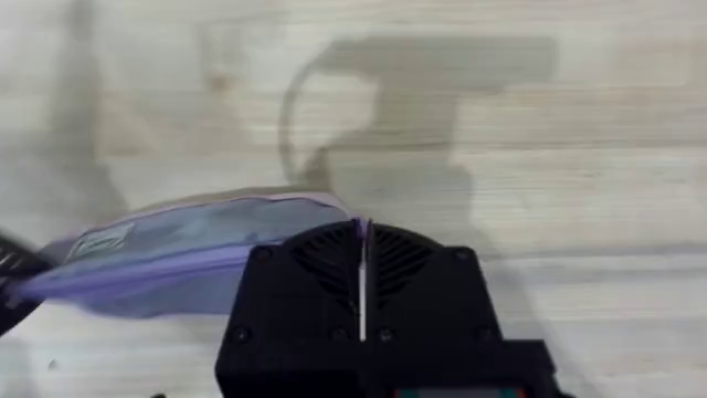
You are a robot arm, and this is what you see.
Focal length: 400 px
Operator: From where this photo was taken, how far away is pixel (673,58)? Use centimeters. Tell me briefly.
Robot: Roughly 30.0 cm.
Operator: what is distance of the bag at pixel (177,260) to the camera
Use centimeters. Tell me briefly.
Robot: 23.3 cm.
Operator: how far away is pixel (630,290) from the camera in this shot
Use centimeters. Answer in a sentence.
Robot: It's 34.2 cm away.
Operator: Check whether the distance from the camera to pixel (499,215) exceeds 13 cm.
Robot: yes
